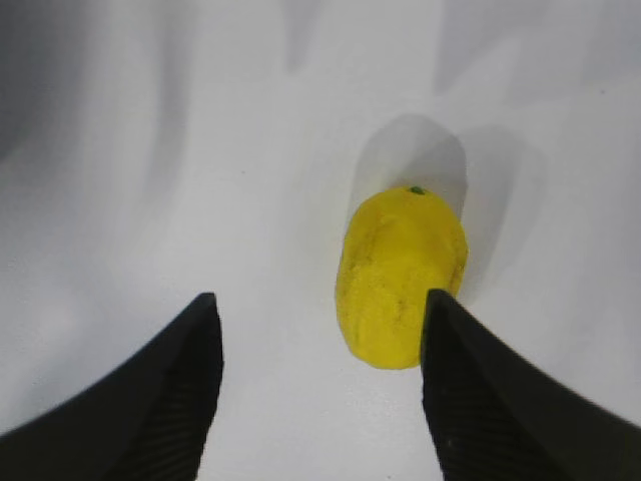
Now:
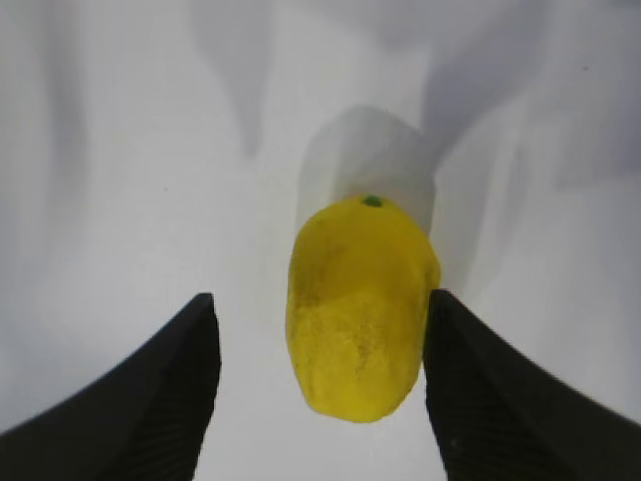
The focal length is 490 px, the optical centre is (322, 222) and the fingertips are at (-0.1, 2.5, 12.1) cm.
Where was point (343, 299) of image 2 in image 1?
[389, 262]
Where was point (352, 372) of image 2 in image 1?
[390, 322]
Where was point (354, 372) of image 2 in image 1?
[392, 323]
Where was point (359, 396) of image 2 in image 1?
[394, 344]
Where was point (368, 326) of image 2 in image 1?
[407, 285]
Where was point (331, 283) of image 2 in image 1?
[380, 249]
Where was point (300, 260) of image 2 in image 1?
[355, 231]
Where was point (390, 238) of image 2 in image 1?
[429, 218]
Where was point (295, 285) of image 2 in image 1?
[350, 251]
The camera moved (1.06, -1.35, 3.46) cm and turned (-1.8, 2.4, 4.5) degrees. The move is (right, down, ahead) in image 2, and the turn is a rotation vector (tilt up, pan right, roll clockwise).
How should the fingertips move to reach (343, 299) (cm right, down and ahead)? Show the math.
Match in image 1: (389, 262)
Lens distortion: small
Without the rotation = (389, 262) rotated by (1.8, -2.4, -4.5) degrees = (370, 242)
Shift in y = 242 − 299 = -57 px
Pixels from centre = 242 − 222 = 20 px
Depth = (focal length × move down − pixels from centre × move ahead) / shift = (490 × (-1.35) − 20 × 3.46) / (-57) = (-661.5 − 69.2) / (-57) = -730.7 / (-57) = 12.8 cm
Right of the camera = (x − centre x) × depth / focal length = (343 − 322) × 12.8 / 490 = 0.5 cm
Down from the camera = (y − centre y) × depth / focal length = (299 − 222) × 12.8 / 490 = 2.0 cm
From the fingertips = (right, down, depth) − fingertips = (0.5, 2.0, 12.8) − (-0.1, 2.5, 12.1) = (0.6, -0.5, 0.7) cm
Would the fingertips close on that exact spot? maybe
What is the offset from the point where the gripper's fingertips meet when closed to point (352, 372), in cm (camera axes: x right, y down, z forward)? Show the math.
Match in image 1: (390, 322)
Lens distortion: small
Without the rotation = (390, 322) rotated by (1.8, -2.4, -4.5) degrees = (376, 301)
Shift in y = 301 − 372 = -71 px
Pixels from centre = 301 − 222 = 79 px
Depth = (focal length × move down − pixels from centre × move ahead) / shift = (490 × (-1.35) − 79 × 3.46) / (-71) = (-661.5 − 273.34) / (-71) = -934.84 / (-71) = 13.2 cm
Right of the camera = (x − centre x) × depth / focal length = (352 − 322) × 13.2 / 490 = 0.8 cm
Down from the camera = (y − centre y) × depth / focal length = (372 − 222) × 13.2 / 490 = 4.0 cm
From the fingertips = (right, down, depth) − fingertips = (0.8, 4.0, 13.2) − (-0.1, 2.5, 12.1) = (0.9, 1.5, 1.1) cm
Would the fingertips close on that exact spot? maybe
